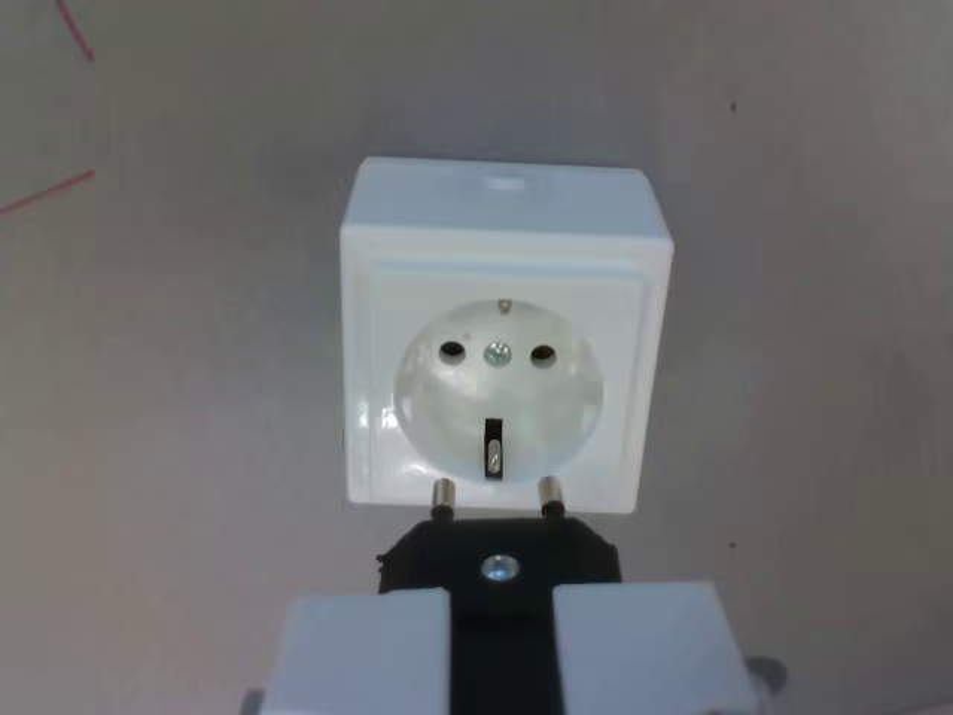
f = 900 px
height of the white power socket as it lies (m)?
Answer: 0.053 meters
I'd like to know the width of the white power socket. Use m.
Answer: 0.057 meters
